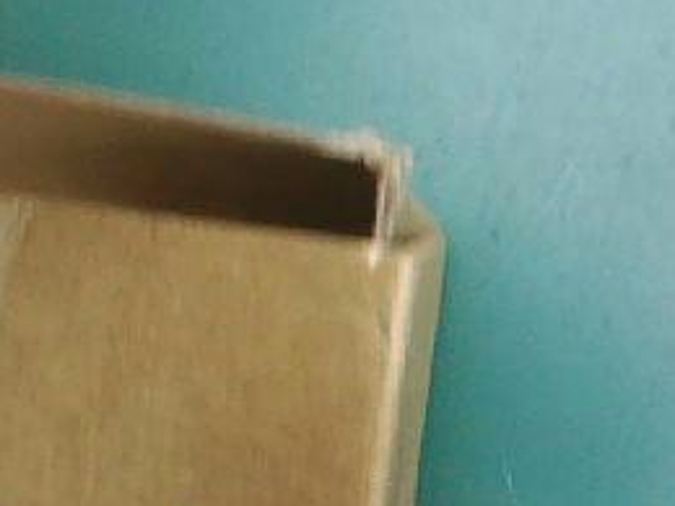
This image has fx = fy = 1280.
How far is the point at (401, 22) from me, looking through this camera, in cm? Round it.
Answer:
It's about 29 cm away.
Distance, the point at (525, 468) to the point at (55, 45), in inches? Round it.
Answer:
Around 6 in.
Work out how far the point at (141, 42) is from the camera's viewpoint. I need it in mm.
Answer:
300 mm from the camera.
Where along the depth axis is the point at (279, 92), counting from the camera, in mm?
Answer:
It's about 295 mm away.
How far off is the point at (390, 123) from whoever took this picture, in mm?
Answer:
Somewhere near 290 mm.
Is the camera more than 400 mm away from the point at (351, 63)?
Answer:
Nope.
